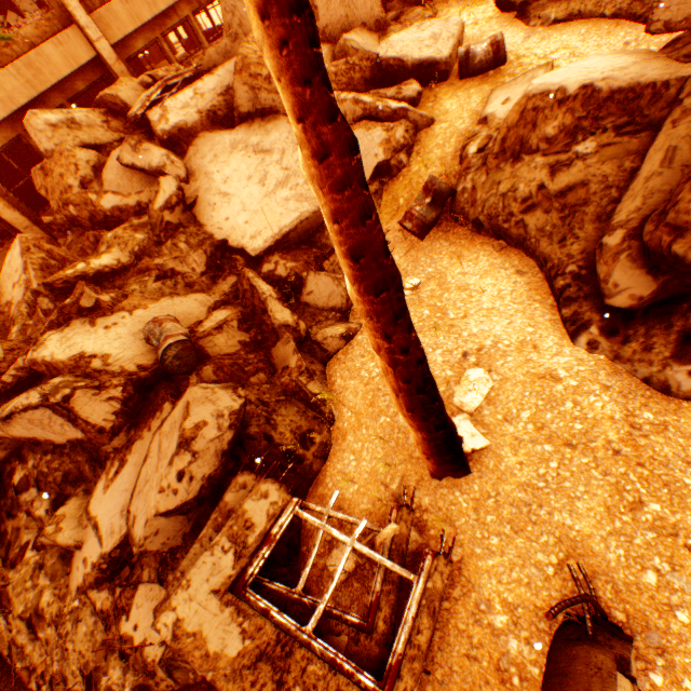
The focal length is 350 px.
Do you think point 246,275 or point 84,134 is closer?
point 246,275

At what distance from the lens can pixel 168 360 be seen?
15.3ft

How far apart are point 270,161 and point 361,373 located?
16.4 ft

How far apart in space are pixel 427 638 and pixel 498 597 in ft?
2.33

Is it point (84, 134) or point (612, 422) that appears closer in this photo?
point (612, 422)

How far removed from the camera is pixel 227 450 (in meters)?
3.76

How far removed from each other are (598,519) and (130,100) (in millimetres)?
12594

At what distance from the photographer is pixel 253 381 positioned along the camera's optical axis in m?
5.09

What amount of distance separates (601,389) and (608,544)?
1347 millimetres

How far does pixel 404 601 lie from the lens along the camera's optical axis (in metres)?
3.02

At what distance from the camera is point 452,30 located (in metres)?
7.43

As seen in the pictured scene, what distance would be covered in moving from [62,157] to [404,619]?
11.0m

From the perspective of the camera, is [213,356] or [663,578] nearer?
[663,578]

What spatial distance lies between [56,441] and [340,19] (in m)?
11.4

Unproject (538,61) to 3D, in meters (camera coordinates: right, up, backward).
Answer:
(3.66, 5.40, -6.56)

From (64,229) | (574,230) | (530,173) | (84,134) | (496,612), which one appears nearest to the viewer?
(496,612)

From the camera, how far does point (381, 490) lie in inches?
148

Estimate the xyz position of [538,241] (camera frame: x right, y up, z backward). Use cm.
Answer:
(251, 136, -450)

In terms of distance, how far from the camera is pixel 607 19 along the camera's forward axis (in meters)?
6.51

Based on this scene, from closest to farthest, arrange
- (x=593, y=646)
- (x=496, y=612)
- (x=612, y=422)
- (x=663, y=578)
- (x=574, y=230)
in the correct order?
(x=593, y=646), (x=663, y=578), (x=496, y=612), (x=612, y=422), (x=574, y=230)

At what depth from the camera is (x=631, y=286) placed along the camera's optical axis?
315 cm

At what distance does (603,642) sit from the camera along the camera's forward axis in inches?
75.5

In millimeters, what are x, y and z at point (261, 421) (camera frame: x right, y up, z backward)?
(-1051, -956, -4340)
